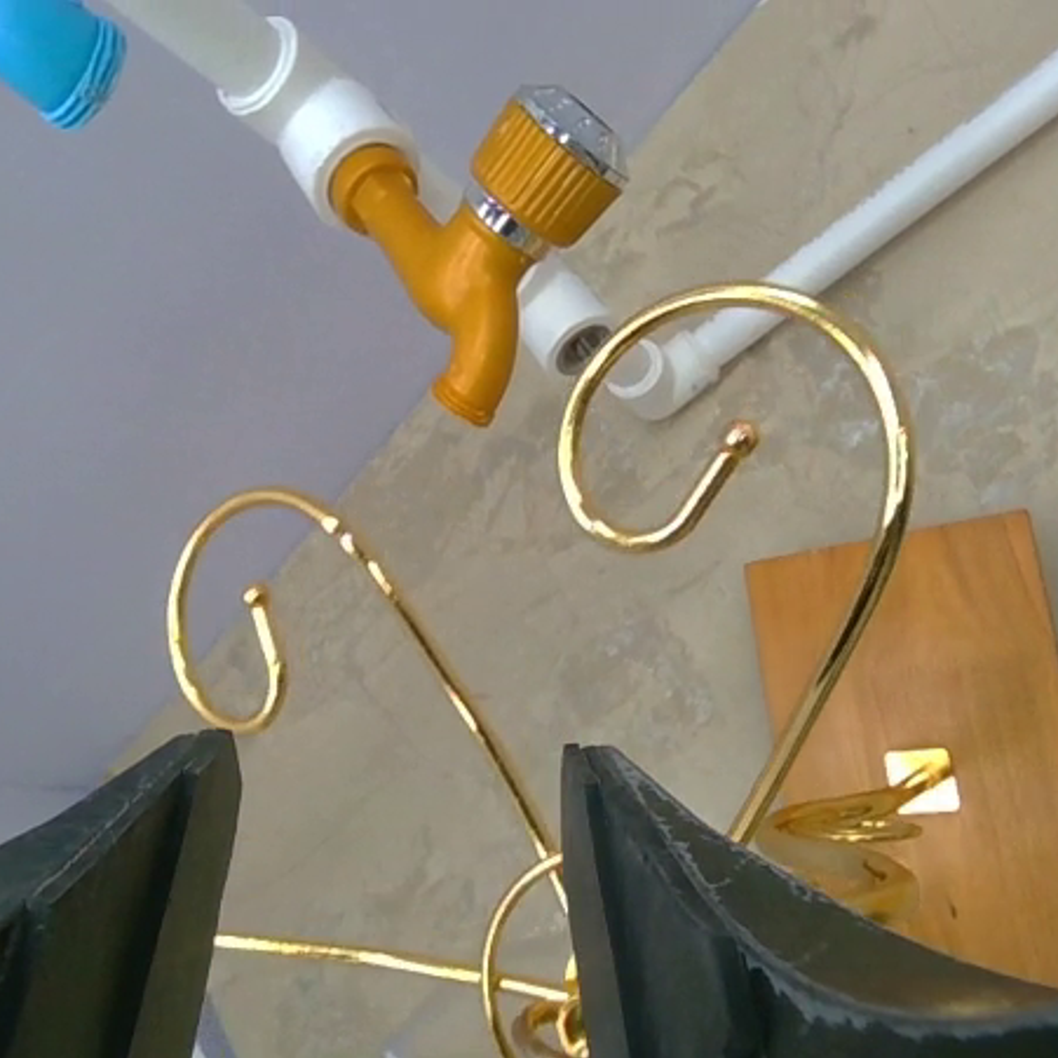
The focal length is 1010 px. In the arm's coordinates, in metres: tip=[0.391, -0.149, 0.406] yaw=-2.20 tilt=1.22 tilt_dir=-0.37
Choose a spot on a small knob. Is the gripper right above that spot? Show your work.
Small knob: at (545, 160)
Spot straight below the gripper: (907, 830)
Offset right in the image ≈ -0.012 m
Offset up in the image ≈ 0.156 m
Image right, in the arm's axes = (cos(yaw), sin(yaw)) = (cos(-2.20), sin(-2.20)) = (-0.589, -0.808)
Image up, in the arm's axes = (-sin(yaw), cos(yaw)) = (0.808, -0.589)
Move = offset right × image right + offset up × image up = -0.012 × (-0.589, -0.808) + 0.156 × (0.808, -0.589) = (0.133, -0.082) m
Goal = tip + move = (0.391, -0.149) + (0.133, -0.082) = (0.524, -0.231) m
Length of the move = √(0.133² + (-0.082)²) = 0.156 m
Lined up (within 0.02 m)? 0.156 ≥ 0.02, so no
